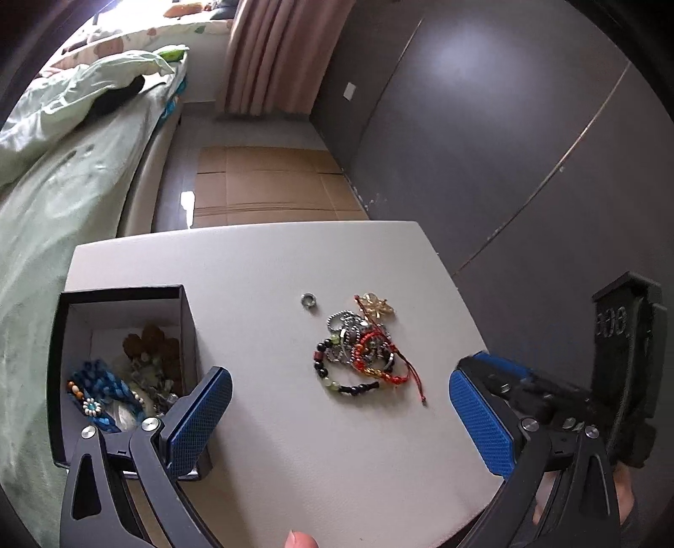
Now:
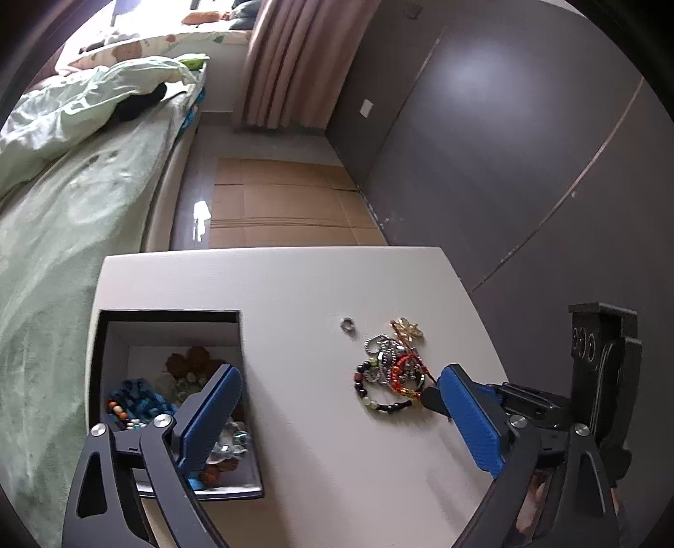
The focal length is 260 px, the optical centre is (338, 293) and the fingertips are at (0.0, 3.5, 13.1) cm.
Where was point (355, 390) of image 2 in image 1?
[315, 370]
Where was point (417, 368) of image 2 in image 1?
[384, 347]
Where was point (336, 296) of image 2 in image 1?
[299, 272]
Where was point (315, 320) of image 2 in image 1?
[275, 296]
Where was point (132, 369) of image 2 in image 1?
[94, 351]
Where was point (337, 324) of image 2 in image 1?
[297, 300]
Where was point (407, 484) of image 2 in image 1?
[375, 472]
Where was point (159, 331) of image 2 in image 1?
[116, 311]
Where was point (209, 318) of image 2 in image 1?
[156, 294]
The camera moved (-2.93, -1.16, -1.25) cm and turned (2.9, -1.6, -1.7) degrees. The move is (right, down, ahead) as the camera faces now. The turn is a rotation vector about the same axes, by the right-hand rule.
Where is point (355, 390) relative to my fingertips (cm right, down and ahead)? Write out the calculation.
Match in image 1: (315, 370)
Lens distortion: small
Corrected for the turn = (315, 370) rotated by (-2.9, 1.6, 1.7) degrees = (319, 384)
Disparity in x = 319 − 355 = -36 px
Pixels from centre = 319 − 338 = -19 px
Depth = (focal length × move right − pixels from centre × move ahead) ÷ disparity = (260 × (-2.93) − (-19) × (-1.25)) ÷ (-36) = (-761.8 − 23.75) ÷ (-36) = -785.55 ÷ (-36) = 21.8 cm
Right of the camera ≈ 1.4 cm
Down from the camera ≈ 8.6 cm
From the fingertips = (right, down, depth) − fingertips = (1.4, 8.6, 21.8) − (0.0, 3.5, 13.1) = (1.4, 5.1, 8.7) cm
Between the fingers? no
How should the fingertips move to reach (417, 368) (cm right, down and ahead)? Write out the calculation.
Match in image 1: (384, 347)
Lens distortion: too large to triangulate
Estimated depth ≈ 23.5 cm
Right of the camera ≈ 7.6 cm
Down from the camera ≈ 7.3 cm
From the fingertips = (right, down, depth) − fingertips = (7.6, 7.3, 23.5) − (0.0, 3.5, 13.1) = (7.6, 3.8, 10.4) cm
Between the fingers? no
